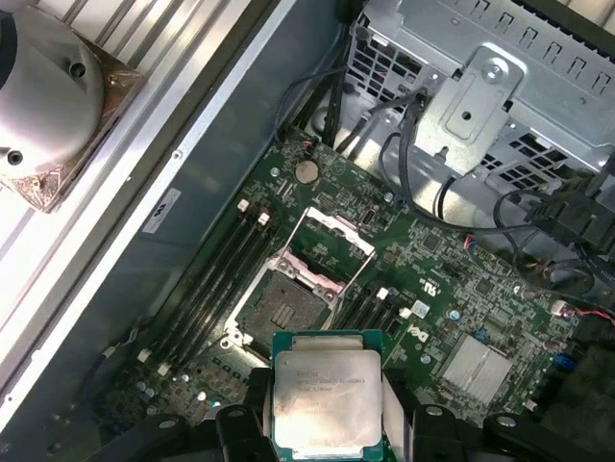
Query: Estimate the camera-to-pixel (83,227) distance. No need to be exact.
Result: 36 cm
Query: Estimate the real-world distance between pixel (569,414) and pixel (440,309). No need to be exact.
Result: 12 cm
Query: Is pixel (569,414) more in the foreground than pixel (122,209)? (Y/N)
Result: N
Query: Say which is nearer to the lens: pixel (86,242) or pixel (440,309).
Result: Pixel (86,242)
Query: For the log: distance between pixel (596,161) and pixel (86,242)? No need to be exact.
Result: 31 cm
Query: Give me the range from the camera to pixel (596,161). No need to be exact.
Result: 25 cm
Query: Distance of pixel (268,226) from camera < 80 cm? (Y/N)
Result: Y
